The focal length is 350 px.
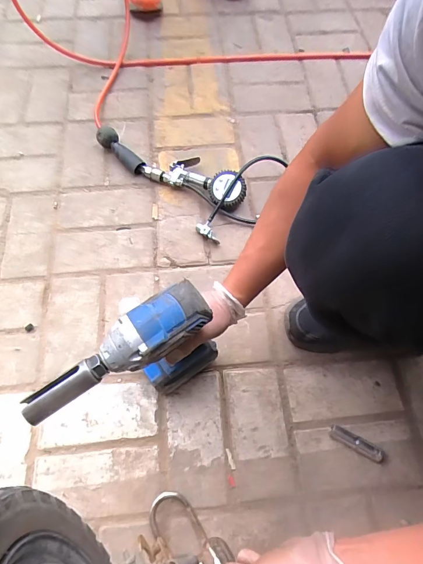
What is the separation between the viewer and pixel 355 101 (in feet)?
1.13

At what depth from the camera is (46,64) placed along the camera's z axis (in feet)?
2.77

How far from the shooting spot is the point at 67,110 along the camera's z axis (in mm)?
800

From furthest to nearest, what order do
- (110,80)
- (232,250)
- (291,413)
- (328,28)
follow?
(328,28) → (110,80) → (232,250) → (291,413)

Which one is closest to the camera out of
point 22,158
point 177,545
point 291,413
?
point 177,545

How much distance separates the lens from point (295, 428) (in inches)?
21.90

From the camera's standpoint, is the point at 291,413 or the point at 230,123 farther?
the point at 230,123

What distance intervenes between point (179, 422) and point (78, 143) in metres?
0.62

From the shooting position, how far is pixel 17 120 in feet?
2.60

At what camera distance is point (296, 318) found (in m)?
0.59

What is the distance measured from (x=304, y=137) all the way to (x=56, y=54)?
60.9 cm

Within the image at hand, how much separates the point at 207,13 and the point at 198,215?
57.5 cm

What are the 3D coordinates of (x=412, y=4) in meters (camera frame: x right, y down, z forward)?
(0.120, -0.165, 0.210)

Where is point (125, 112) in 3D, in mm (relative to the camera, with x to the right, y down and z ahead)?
(-198, -390, 811)

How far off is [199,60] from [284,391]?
788 millimetres

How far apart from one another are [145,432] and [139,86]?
0.76m

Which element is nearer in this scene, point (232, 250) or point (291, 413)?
point (291, 413)

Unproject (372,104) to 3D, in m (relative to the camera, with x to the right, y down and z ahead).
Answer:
(0.124, -0.137, 0.272)

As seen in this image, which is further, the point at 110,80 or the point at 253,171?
the point at 110,80

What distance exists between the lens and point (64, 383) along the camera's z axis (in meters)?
0.37

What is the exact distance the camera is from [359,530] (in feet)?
1.65

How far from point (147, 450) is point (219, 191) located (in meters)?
0.47

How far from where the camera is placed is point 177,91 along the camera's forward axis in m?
0.83
